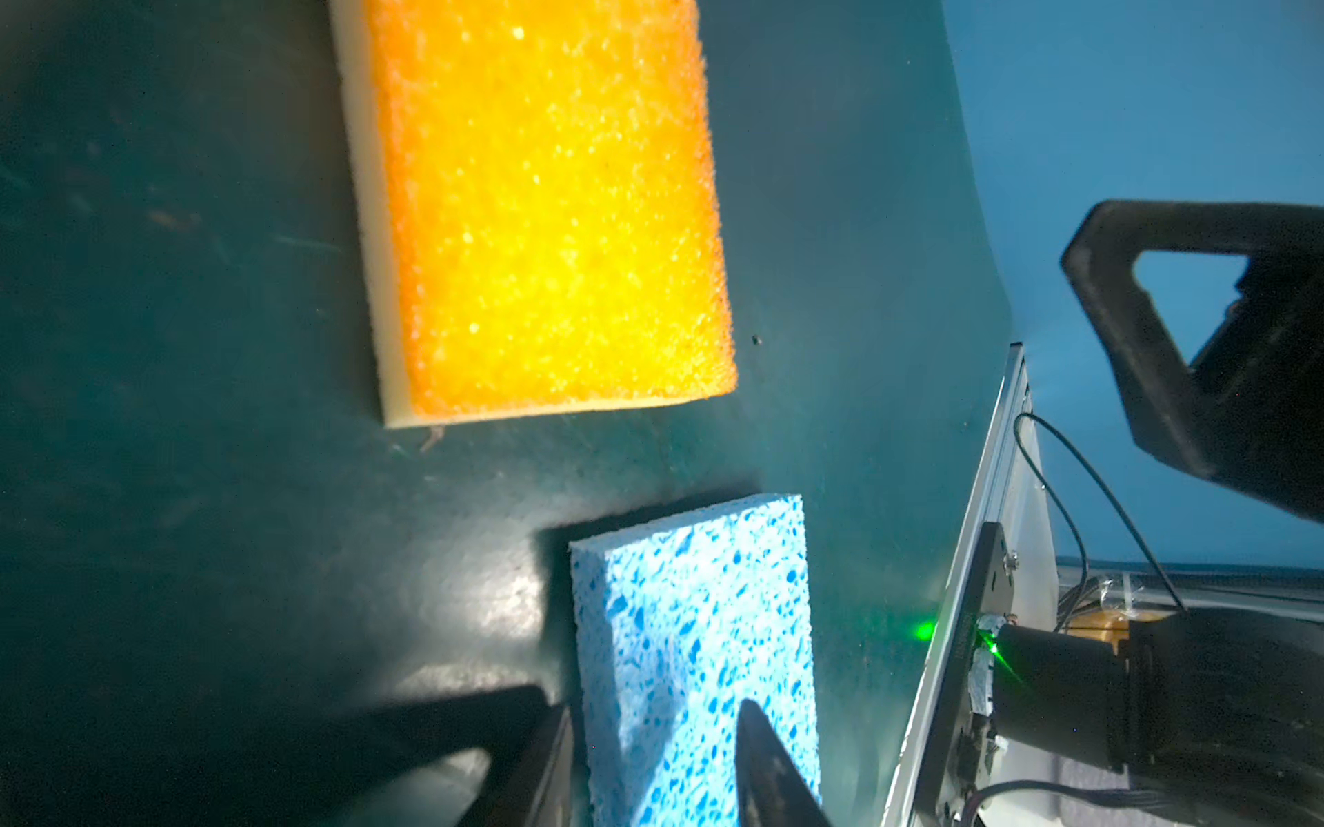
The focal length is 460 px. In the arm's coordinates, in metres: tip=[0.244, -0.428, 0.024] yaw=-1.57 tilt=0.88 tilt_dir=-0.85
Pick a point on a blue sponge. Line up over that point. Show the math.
Blue sponge: at (687, 646)
Spot straight below the gripper: (641, 720)
Offset right in the picture ≈ 0.014 m
Offset up in the picture ≈ 0.011 m
Picture right, in the arm's axes = (cos(yaw), sin(yaw)) = (cos(-1.57), sin(-1.57)) = (0.001, -1.000)
Picture up, in the arm's axes = (-sin(yaw), cos(yaw)) = (1.000, 0.001)
Move = offset right × picture right + offset up × picture up = 0.014 × (0.001, -1.000) + 0.011 × (1.000, 0.001) = (0.011, -0.014) m
Target = tip + move = (0.244, -0.428) + (0.011, -0.014) = (0.255, -0.442) m
Distance to move = √(0.011² + (-0.014)²) = 0.018 m
Lined up already (within 0.02 m)? 0.018 < 0.02, so yes
